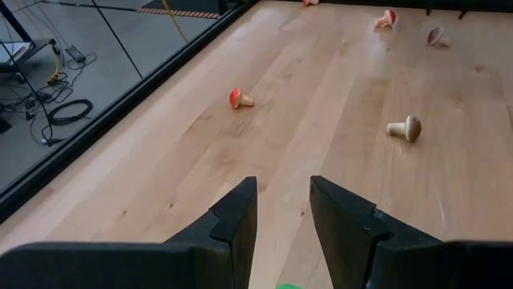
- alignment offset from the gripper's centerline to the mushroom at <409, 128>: 159 mm to the right, then 25 mm down
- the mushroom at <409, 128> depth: 291 mm
